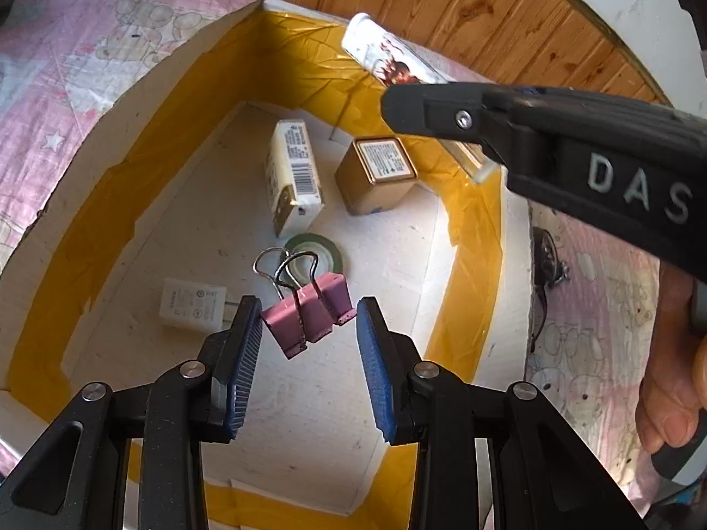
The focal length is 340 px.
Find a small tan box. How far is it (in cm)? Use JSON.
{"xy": [376, 174], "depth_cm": 24.7}
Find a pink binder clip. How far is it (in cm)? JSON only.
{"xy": [303, 319], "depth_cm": 12.2}
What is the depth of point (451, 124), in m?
0.093
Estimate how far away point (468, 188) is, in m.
0.265
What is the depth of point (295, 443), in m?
0.191
